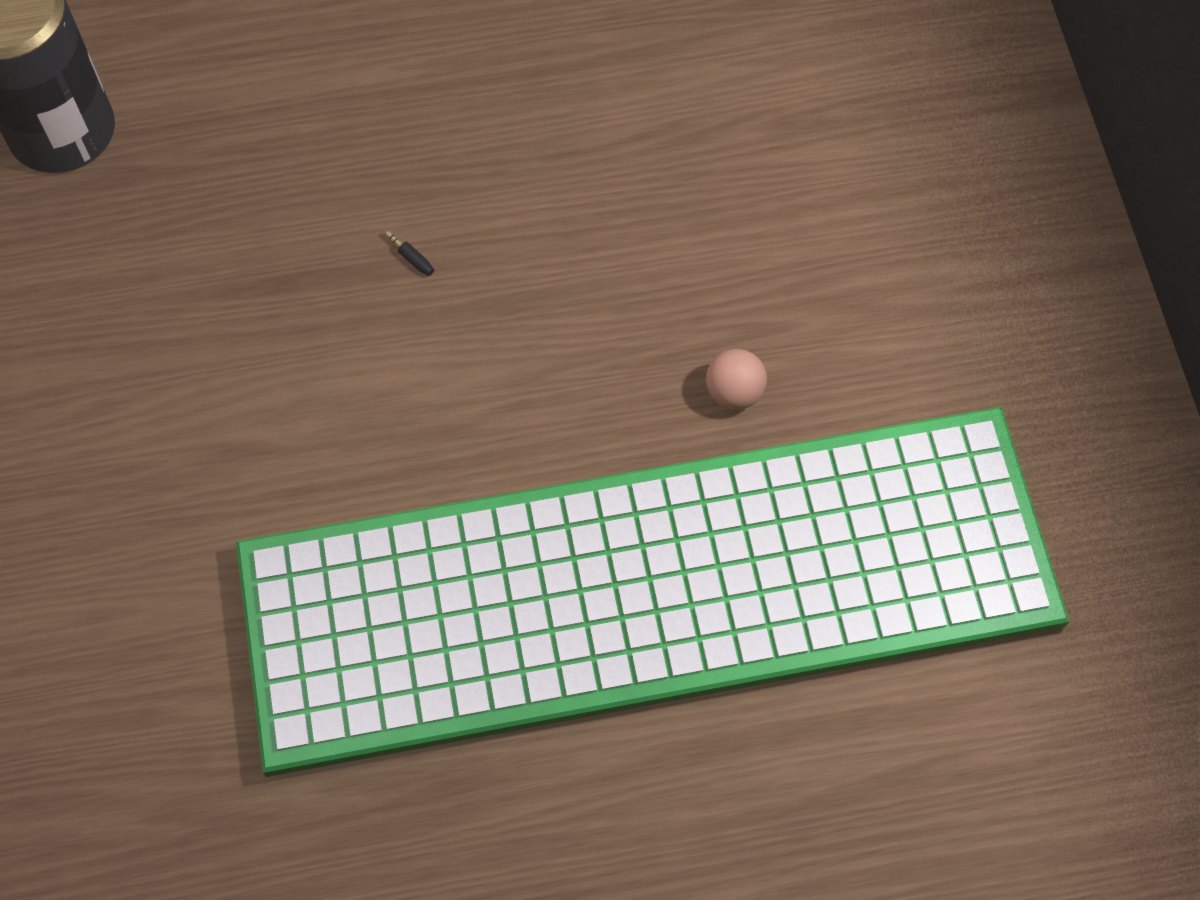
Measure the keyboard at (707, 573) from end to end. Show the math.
True span ≈ 43.2 cm
Opposite edges: (250, 659), (1034, 512)
Span in the image = √((1034 - 250)² + (659 - 512)²) = 798 px
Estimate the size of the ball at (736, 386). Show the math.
True span ≈ 3.4 cm
Opposite edges: (736, 349), (736, 409)
Span in the image = 409 - 349 = 60 px
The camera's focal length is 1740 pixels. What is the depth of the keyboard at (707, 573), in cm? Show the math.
Depth = focal length · true span / span in the image = 1740 · 43.2 / 798 = 94.2 cm
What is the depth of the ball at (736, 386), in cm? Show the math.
Depth = focal length · true span / span in the image = 1740 · 3.4 / 60 = 98.6 cm
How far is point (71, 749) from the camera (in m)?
0.914
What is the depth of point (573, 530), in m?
0.948
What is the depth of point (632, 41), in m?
1.100
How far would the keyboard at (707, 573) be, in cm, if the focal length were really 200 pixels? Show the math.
Depth = focal length · true span / span in the image = 200 · 43.2 / 798 = 10.8 cm
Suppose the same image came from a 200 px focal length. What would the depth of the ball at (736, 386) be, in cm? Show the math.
Depth = focal length · true span / span in the image = 200 · 3.4 / 60 = 11.3 cm
